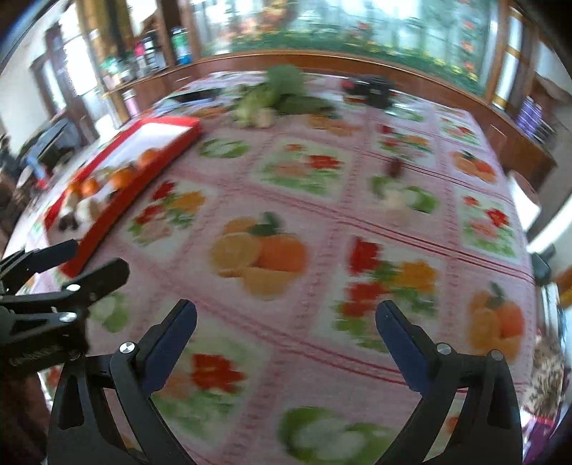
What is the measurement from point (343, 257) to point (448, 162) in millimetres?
239

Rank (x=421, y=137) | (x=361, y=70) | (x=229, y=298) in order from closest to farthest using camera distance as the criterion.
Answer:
(x=229, y=298) → (x=421, y=137) → (x=361, y=70)

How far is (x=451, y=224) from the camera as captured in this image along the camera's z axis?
18.8 centimetres

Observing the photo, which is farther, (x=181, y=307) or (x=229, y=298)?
(x=229, y=298)

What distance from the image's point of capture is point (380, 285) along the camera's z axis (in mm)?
165

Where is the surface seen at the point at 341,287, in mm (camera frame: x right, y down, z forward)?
(45, 38, 168)

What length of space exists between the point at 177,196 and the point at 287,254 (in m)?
0.151

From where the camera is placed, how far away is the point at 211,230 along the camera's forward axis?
0.205 metres

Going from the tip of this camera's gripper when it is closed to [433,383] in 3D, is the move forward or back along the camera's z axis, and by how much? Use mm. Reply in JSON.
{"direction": "back", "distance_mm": 81}

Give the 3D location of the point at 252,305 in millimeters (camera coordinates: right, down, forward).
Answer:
(-25, 52, 164)

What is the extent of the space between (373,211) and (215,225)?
157mm

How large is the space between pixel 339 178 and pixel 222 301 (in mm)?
175

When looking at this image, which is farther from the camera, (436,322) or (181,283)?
(181,283)

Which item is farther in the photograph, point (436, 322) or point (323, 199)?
point (323, 199)

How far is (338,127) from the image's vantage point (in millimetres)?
299

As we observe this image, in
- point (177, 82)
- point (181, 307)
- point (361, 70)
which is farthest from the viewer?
point (177, 82)

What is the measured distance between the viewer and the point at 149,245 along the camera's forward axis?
0.199 m

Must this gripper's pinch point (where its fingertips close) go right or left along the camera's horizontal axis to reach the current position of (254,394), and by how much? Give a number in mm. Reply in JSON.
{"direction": "left", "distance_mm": 22}

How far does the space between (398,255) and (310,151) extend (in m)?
0.168

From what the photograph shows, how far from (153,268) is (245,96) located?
303mm

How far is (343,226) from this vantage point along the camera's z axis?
199 millimetres

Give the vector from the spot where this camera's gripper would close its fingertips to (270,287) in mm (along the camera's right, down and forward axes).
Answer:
(-12, 2, 42)

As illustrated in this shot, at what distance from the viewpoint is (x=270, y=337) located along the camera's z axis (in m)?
0.149

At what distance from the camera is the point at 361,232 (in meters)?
0.194

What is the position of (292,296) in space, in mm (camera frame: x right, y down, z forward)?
(6, 45, 166)

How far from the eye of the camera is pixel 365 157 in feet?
0.842

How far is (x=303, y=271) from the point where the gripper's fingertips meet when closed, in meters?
0.051
